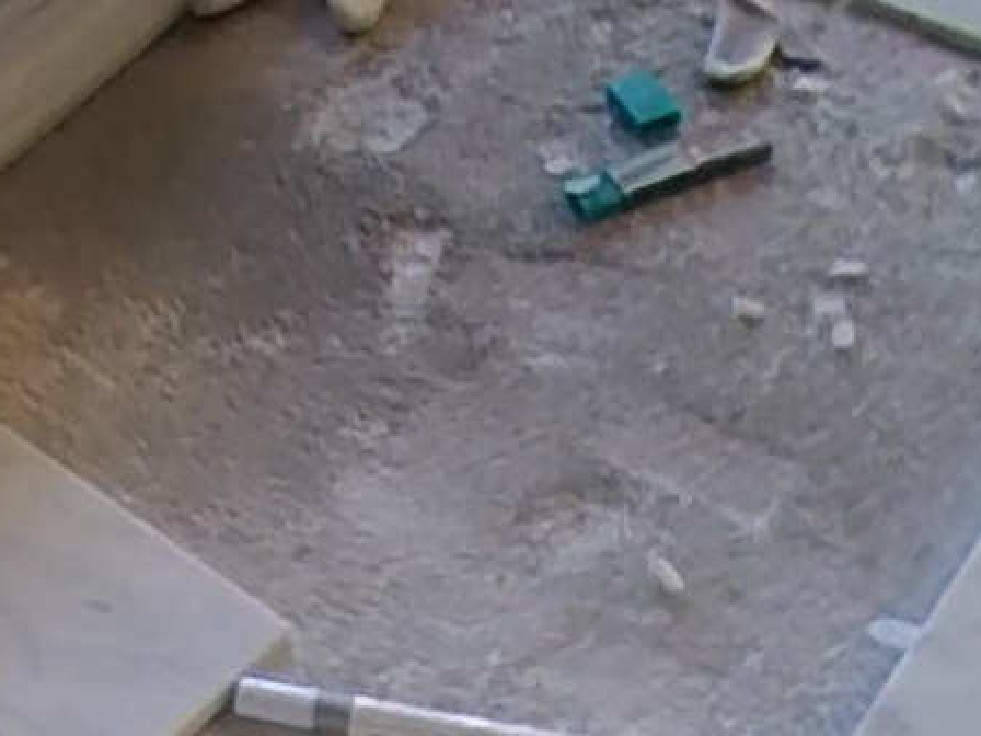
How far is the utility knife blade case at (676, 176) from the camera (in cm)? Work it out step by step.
Edge pixels: (569, 208), (763, 139)
Physical size ~ 9.5 cm
Size in the image = sqrt((763 - 569)**2 + (208 - 139)**2) = 206 px
Focal length ~ 1530 px
Distance from the camera = focal length * physical size / size in the image = 1530 * 9.5 / 206 = 70.6 cm
